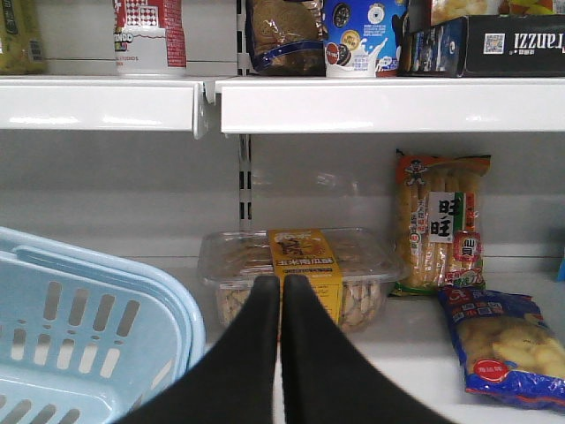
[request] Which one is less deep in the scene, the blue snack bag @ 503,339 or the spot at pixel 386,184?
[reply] blue snack bag @ 503,339
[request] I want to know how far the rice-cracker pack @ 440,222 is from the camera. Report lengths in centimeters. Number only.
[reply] 59.5
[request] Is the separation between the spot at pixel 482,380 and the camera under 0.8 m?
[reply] yes
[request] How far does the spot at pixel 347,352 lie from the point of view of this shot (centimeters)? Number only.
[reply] 7.9
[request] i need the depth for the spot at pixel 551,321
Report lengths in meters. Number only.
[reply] 0.549
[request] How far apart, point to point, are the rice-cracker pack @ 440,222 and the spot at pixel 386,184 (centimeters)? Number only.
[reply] 9.9
